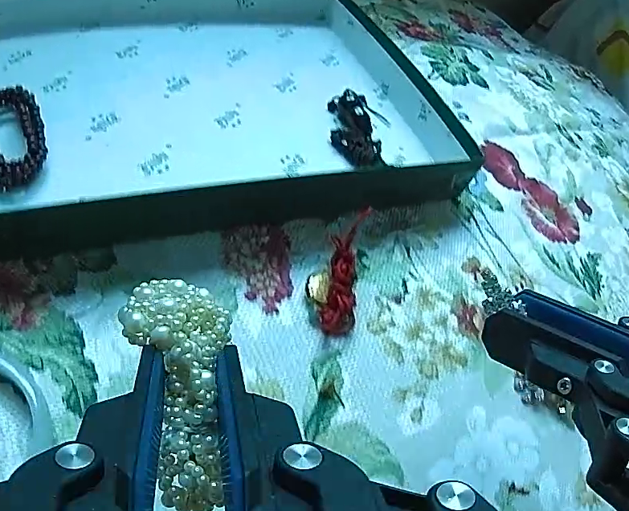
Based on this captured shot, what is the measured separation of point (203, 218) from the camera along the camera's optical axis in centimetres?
22.2

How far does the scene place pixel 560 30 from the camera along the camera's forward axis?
2.300ft

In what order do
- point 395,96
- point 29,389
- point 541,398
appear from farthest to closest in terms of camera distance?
point 395,96 → point 541,398 → point 29,389

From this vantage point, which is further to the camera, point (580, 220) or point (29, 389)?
point (580, 220)

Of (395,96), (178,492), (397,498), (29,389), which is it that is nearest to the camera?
(397,498)

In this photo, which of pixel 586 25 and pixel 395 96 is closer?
pixel 395 96

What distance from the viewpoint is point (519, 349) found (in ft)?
0.522

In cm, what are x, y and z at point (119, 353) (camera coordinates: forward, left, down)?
(18.6, 7.7, 4.1)

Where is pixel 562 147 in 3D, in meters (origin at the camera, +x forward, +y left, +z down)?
(0.416, -0.238, -0.095)

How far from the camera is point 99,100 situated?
0.857ft

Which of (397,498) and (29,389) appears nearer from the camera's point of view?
(397,498)

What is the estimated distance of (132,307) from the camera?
0.127 meters

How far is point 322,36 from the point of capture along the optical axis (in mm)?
381

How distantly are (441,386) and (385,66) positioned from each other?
23.3 centimetres

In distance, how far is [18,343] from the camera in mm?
172

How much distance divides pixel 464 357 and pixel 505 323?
0.283 ft

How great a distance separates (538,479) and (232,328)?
17.5 centimetres

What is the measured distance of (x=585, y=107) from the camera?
50.4 centimetres

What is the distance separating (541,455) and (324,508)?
0.208 meters

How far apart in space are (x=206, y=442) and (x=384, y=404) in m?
0.123

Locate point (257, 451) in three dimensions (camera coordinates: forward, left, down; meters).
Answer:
(0.082, 0.009, 0.034)

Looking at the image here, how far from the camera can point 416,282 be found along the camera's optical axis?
26.1cm

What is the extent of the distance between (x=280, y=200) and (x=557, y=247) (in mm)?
214
